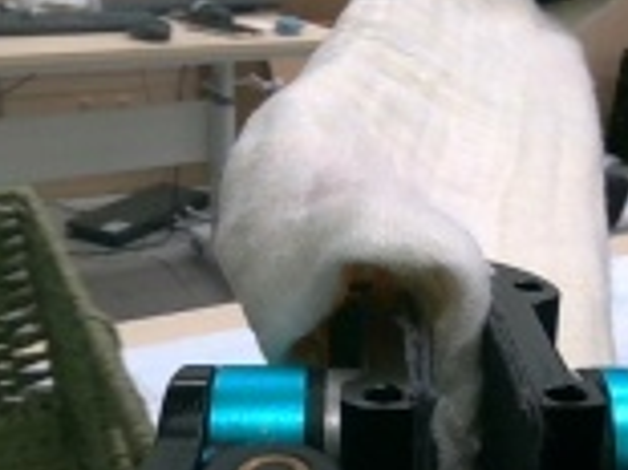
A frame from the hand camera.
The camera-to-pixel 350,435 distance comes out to 0.3 ft.
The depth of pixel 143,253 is 7.9 ft.
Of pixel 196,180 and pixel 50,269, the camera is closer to pixel 50,269.
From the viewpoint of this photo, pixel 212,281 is 7.4 ft away.
